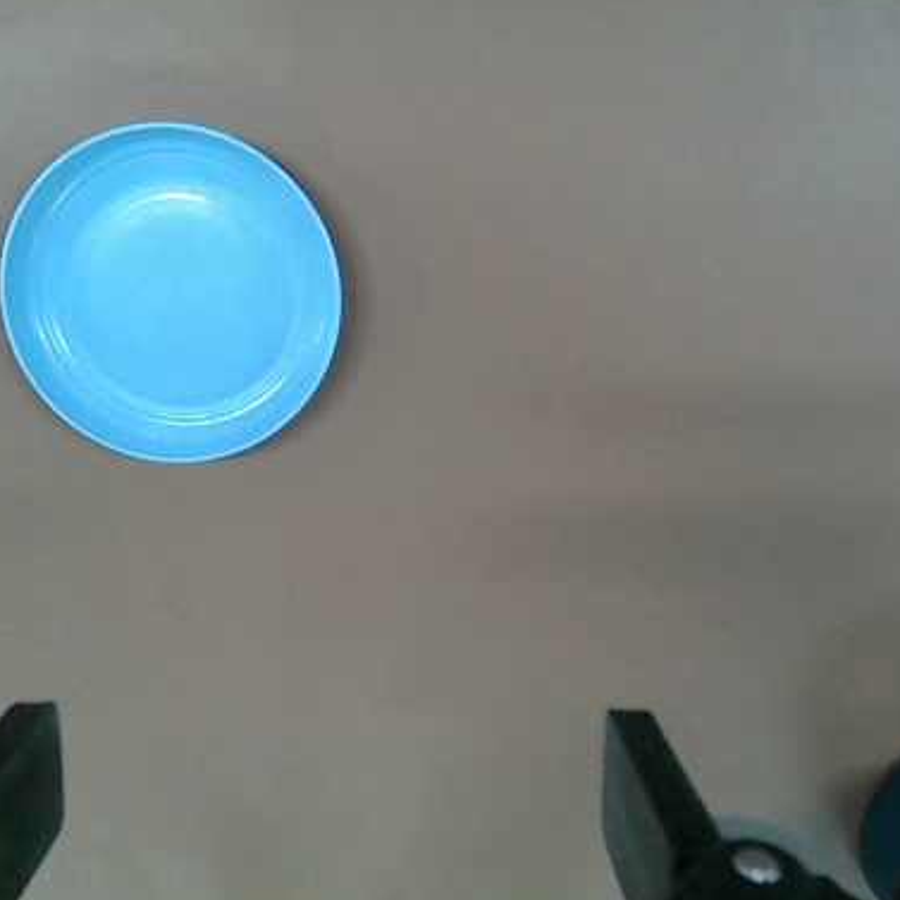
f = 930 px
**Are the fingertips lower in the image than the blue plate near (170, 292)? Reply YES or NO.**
YES

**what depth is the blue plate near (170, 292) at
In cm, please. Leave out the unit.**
55.0

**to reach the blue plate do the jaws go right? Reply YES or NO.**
NO

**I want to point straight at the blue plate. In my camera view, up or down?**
up

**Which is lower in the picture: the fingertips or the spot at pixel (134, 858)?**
the spot at pixel (134, 858)

